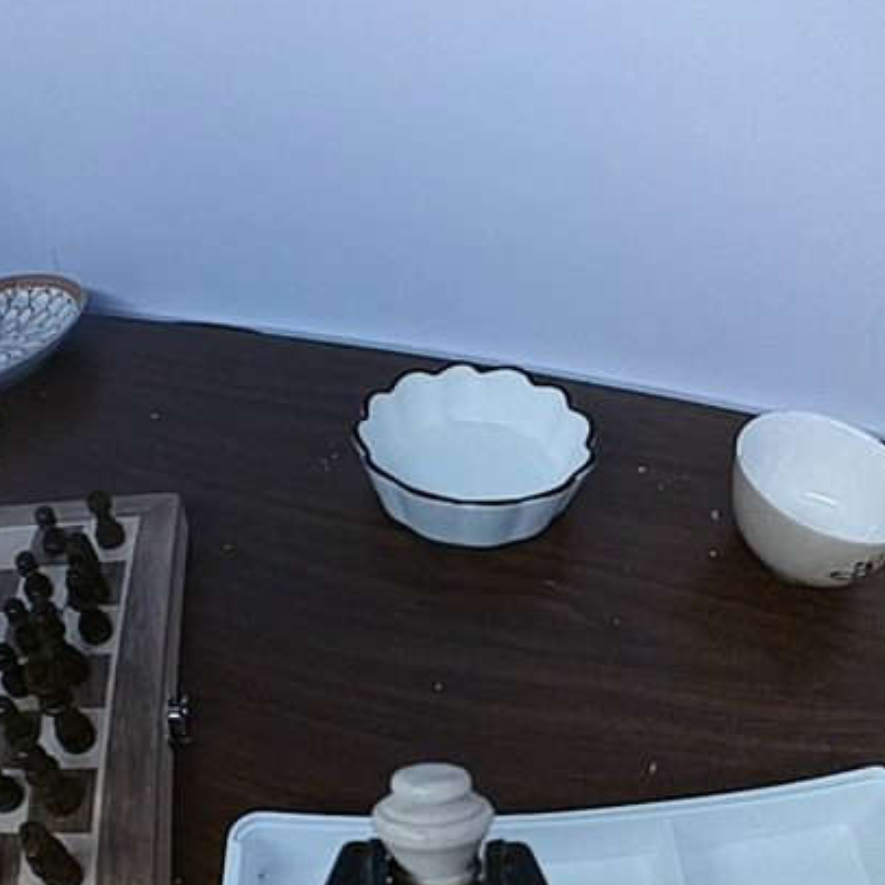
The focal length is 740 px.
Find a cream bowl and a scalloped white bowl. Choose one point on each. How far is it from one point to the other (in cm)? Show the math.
Cream bowl: at (827, 500), depth ≈ 41.3 cm
Scalloped white bowl: at (478, 456), depth ≈ 46.3 cm
Difference across the image ≈ 21.8 cm
Depth difference = 46.3 − 41.3 = 5.0 cm
Distance = √(difference across the image² + depth difference²) = √(21.8² + 5.0²) = 22.4 cm
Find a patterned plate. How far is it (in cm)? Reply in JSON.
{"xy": [31, 310], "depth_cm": 61.5}
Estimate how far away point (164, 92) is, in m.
0.528
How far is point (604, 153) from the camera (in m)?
0.481
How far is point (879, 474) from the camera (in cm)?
38.9
